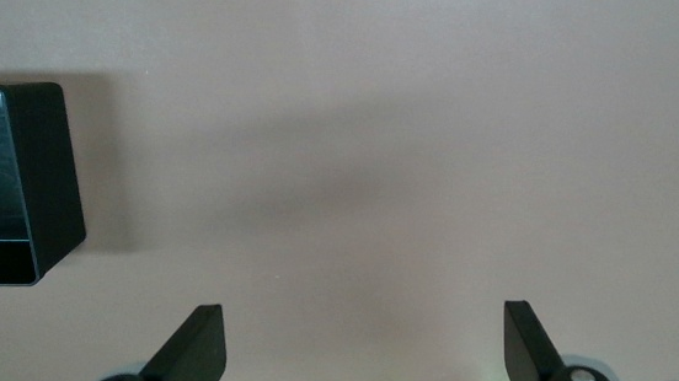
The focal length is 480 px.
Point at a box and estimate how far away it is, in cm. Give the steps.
Pixel: (37, 173)
Edge pixels: (43, 82), (43, 277)
Size in pixels = 277 - 82 = 195 px
Actual size ≈ 23.4 cm
Distance from the camera = focal length · actual size / size in pixels = 480 · 23.4 / 195 = 57.6 cm
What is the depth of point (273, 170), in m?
0.633
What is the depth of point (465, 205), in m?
0.635
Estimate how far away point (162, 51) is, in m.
0.601
